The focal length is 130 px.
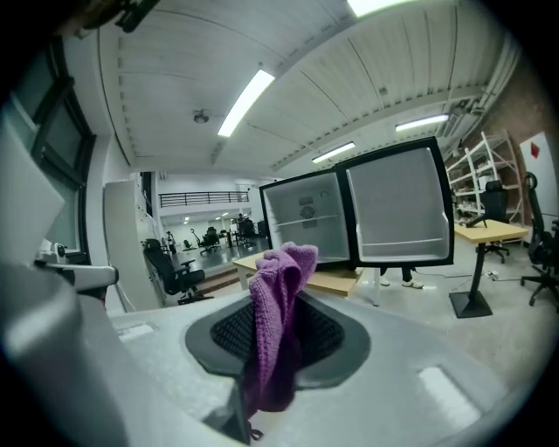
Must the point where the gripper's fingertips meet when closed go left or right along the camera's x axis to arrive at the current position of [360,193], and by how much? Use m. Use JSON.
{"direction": "right", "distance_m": 0.311}

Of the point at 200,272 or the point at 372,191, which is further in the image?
the point at 200,272

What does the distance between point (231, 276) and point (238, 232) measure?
7.973 feet

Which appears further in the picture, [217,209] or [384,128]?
[217,209]

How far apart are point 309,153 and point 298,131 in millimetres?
840

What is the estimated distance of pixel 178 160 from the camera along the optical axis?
2.347 m

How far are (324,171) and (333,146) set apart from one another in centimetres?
312.5

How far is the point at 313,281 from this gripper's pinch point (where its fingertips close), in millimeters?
489

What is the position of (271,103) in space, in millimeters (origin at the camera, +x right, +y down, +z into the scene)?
(-162, -1881, 1608)

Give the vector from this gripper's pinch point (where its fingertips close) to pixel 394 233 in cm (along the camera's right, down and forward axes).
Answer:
(41.2, -2.3, 28.4)

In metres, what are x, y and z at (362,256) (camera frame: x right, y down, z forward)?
(0.318, 0.121, 0.464)

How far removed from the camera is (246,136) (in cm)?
233.0

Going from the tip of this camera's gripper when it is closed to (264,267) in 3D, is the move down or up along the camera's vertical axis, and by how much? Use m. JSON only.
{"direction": "up", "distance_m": 0.023}

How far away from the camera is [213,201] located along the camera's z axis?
4.643 m

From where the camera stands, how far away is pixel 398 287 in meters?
1.291

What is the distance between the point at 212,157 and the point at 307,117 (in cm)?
222.1

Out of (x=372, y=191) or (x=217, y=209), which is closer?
(x=372, y=191)

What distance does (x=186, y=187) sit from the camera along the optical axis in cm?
430.9

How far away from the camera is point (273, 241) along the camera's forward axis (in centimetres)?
69.0

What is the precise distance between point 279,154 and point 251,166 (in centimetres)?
87.7

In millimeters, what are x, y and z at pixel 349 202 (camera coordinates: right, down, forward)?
(273, -93, 492)

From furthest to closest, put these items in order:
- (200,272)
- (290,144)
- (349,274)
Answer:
1. (290,144)
2. (200,272)
3. (349,274)

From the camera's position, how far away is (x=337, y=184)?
0.562 meters

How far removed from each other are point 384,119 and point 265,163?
3197 mm

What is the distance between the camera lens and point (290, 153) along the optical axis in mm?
3345

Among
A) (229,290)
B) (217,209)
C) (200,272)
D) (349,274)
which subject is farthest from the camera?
(217,209)

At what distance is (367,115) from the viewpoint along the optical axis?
1.938 m
